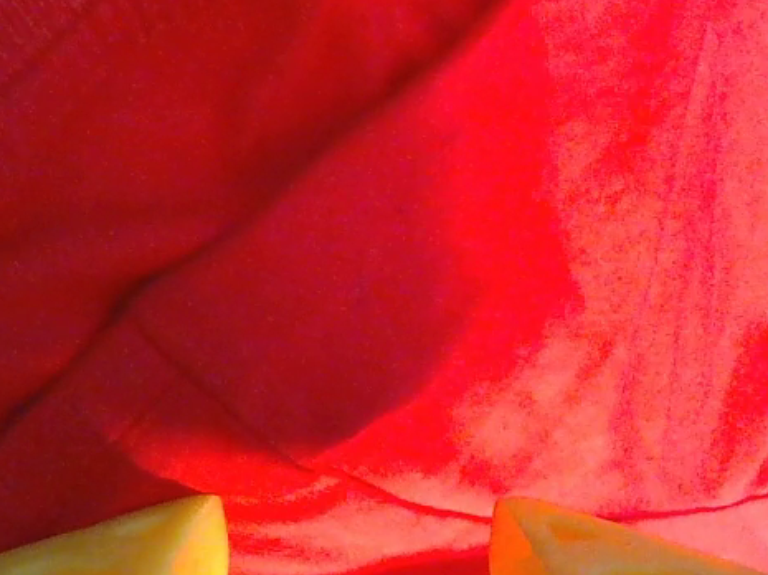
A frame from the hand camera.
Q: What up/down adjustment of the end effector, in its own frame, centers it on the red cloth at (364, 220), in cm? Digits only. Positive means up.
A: 4
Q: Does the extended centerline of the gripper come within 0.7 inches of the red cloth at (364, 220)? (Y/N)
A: N
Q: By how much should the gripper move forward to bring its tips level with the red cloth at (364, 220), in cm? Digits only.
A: 3
